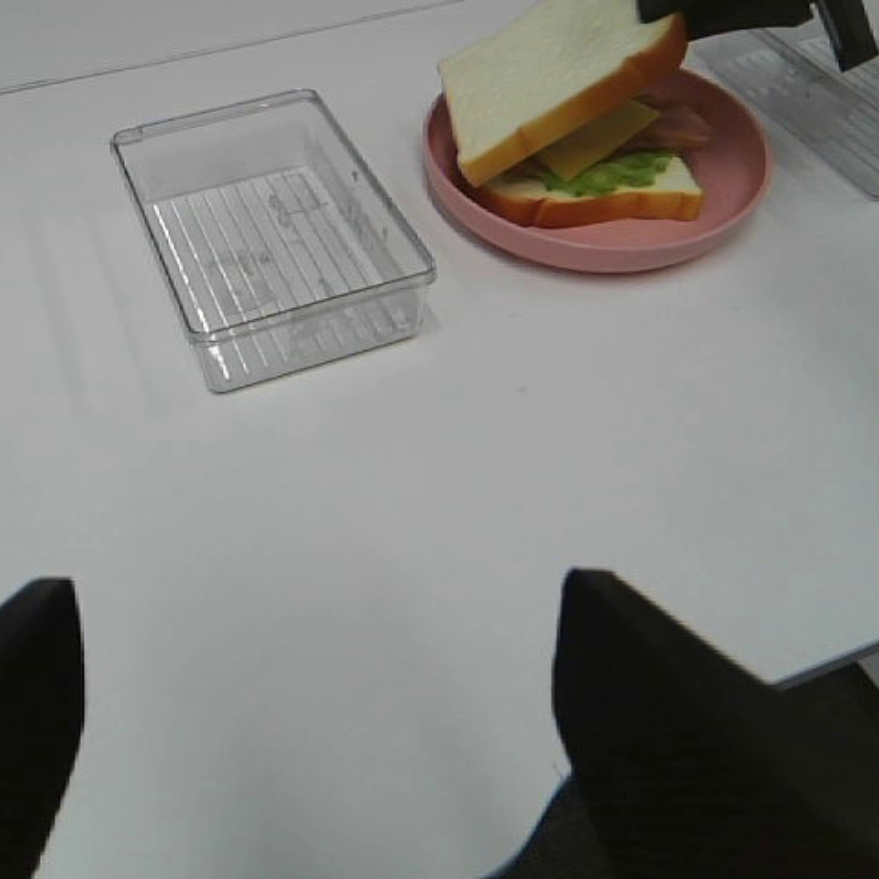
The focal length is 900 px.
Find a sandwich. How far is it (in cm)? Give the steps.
Location: (564, 138)
Endpoints: (452, 119), (679, 106)
Span in the image = √((679 − 452)² + (119 − 106)²) = 227 px
Real span ≈ 14.8 cm
Depth = focal length × real span ÷ span in the image = 900 × 14.8 ÷ 227 = 58.7 cm
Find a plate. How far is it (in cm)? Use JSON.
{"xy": [731, 169], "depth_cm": 56.5}
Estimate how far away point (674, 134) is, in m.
0.56
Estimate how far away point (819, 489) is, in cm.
42.7
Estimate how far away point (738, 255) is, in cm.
53.5
